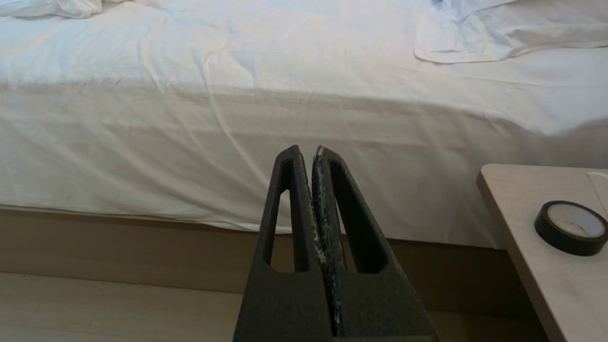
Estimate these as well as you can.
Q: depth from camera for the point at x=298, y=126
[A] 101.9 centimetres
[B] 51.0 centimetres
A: [B]
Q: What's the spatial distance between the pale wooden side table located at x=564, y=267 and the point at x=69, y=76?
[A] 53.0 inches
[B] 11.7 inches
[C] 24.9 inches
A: [C]
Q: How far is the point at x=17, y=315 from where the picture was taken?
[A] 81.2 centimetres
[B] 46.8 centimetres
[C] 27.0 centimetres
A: [A]
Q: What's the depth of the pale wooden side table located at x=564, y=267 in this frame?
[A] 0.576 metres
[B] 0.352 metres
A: [B]
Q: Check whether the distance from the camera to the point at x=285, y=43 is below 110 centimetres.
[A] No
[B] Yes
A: [B]
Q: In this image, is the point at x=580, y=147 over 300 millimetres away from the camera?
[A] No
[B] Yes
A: [B]
